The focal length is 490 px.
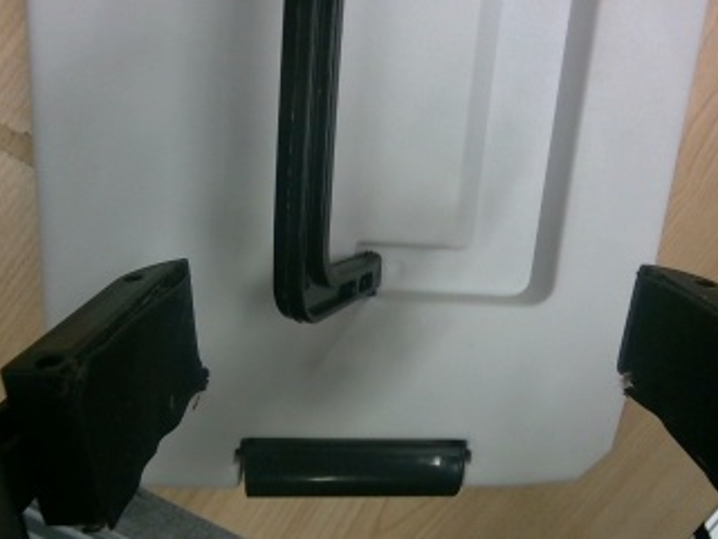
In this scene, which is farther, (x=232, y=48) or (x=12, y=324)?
(x=12, y=324)

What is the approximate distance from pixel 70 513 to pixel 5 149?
0.409 ft

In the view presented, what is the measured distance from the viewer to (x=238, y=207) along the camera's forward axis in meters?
0.130

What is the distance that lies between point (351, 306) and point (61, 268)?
3.07 inches

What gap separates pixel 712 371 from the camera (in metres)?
0.075

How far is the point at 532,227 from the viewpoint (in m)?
0.143

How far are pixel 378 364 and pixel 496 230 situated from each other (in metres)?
0.053

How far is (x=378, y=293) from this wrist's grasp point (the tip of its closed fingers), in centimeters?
2.8

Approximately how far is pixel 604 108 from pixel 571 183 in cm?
2.2

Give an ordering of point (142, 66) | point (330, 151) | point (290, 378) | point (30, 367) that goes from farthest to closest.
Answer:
point (290, 378), point (142, 66), point (330, 151), point (30, 367)

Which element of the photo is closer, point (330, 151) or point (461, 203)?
point (330, 151)

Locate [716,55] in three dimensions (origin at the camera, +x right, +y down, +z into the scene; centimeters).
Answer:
(11.9, -7.1, 15.9)

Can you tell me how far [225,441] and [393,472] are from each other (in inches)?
2.03

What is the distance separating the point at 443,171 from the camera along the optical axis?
0.447 feet

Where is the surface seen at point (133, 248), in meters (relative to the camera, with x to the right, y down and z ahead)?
(-0.060, -0.006, 0.130)

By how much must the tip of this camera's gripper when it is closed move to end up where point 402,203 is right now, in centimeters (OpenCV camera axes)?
(0.2, -2.6, 2.3)

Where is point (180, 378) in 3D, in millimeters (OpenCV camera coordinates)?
(-32, 20, 88)

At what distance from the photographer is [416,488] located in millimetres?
150

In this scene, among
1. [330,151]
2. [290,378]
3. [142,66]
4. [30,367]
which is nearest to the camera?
[30,367]

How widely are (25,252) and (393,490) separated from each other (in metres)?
0.136

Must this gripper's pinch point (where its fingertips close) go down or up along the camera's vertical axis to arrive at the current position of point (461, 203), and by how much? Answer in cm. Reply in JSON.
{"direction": "up", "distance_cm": 2.6}

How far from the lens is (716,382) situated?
74 mm

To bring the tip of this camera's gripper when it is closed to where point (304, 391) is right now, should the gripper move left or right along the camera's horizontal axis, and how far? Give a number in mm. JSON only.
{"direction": "left", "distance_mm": 27}

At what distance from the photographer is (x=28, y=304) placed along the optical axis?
15.5cm

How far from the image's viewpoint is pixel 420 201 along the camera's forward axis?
0.450 ft

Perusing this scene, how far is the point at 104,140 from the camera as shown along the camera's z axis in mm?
124

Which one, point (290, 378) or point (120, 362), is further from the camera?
point (290, 378)
